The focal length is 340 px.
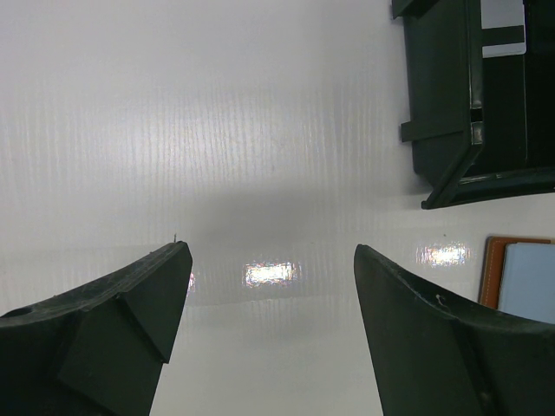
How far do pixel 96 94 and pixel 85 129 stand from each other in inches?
0.97

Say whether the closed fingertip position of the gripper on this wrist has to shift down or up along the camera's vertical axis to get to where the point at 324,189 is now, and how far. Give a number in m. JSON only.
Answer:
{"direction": "up", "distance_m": 0.032}

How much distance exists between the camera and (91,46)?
0.721ft

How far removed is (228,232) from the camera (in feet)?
0.805

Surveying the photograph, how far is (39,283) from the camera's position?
0.231 meters

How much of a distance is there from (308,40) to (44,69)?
0.578 feet

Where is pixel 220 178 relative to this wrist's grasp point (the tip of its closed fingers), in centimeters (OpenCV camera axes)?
(-3.8, -4.0, 9.1)

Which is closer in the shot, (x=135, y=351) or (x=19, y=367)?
(x=19, y=367)

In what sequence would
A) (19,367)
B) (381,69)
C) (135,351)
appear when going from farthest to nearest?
(381,69), (135,351), (19,367)

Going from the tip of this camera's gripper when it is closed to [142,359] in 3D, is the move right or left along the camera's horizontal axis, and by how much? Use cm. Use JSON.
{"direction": "left", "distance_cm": 3.7}

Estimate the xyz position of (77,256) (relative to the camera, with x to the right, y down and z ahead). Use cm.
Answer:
(-14.1, 3.1, 23.2)

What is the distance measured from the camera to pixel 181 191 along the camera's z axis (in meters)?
0.238

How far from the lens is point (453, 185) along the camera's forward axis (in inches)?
8.35

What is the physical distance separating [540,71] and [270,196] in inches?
8.92

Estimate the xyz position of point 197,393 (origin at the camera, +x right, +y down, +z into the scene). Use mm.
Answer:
(-64, 138, 255)

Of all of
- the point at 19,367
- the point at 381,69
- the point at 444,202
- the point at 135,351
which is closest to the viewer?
the point at 19,367

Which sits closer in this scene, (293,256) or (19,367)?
(19,367)

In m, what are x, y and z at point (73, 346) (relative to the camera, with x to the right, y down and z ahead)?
(-0.042, 0.027, 0.067)

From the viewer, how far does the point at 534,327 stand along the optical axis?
6.0 centimetres

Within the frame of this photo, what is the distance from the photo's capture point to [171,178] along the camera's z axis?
0.236 m

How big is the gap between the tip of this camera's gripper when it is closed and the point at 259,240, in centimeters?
10.0

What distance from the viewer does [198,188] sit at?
0.784 feet

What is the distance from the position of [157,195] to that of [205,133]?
5.5 centimetres

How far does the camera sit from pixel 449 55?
0.193 m

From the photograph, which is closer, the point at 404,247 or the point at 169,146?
the point at 169,146

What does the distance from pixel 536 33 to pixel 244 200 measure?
0.827 feet

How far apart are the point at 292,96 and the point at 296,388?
22.3cm
